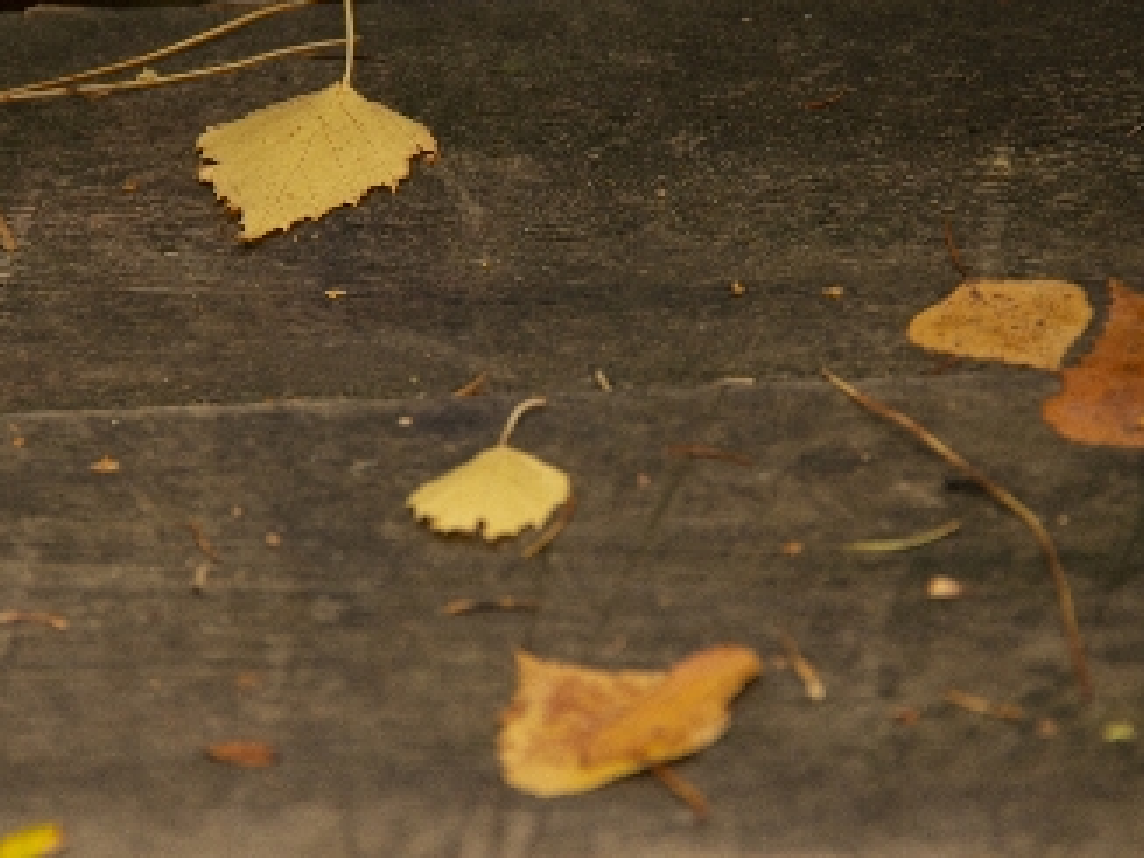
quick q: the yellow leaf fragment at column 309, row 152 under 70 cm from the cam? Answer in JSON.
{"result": true}

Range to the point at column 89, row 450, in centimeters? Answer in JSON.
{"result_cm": 28.2}

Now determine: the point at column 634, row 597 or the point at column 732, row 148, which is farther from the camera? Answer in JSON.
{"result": "point at column 732, row 148"}

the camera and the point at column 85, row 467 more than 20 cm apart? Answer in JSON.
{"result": true}

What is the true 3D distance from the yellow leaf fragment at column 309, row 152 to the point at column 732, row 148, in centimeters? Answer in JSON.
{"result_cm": 5.7}

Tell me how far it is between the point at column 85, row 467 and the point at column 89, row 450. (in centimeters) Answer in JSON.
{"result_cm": 0.3}

